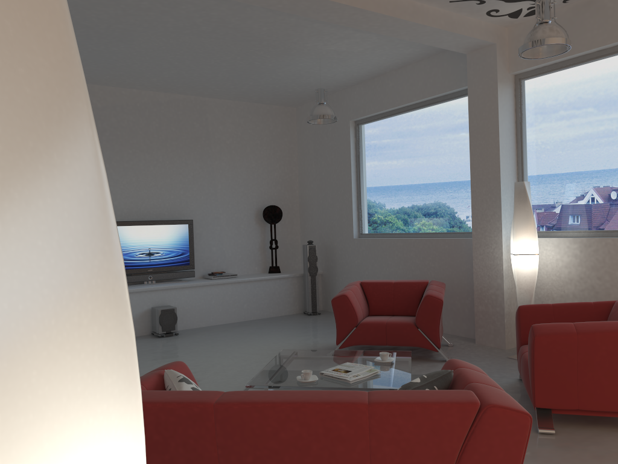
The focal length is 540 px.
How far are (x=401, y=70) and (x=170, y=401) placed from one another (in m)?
6.15

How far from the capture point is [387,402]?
2.00 m

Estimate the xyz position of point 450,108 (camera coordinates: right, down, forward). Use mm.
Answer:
(1778, -1550, 6723)

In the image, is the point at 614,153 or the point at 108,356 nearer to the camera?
the point at 108,356

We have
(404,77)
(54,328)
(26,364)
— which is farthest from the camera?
(404,77)

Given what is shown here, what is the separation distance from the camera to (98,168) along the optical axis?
531 mm

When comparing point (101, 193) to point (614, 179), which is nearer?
point (101, 193)

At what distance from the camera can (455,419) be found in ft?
6.48

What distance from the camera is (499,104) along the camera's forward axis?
18.9 feet

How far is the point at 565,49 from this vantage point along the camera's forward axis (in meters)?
4.17

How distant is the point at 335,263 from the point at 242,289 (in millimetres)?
1555

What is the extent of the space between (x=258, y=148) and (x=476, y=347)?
489 centimetres

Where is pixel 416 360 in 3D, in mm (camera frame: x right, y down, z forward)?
(1101, 1311, 5472)

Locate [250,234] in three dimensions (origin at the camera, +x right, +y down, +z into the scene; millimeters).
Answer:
(-978, 45, 8891)

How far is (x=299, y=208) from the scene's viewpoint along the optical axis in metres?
9.44

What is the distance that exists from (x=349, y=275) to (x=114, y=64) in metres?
4.44

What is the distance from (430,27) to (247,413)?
4.39 meters

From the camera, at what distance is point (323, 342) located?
21.3 ft

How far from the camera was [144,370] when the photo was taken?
546 cm

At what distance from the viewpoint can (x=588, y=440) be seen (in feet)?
11.1

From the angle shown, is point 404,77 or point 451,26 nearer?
point 451,26

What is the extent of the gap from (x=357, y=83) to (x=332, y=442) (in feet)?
21.8

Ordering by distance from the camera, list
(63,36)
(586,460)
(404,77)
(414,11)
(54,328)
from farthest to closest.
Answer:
1. (404,77)
2. (414,11)
3. (586,460)
4. (63,36)
5. (54,328)
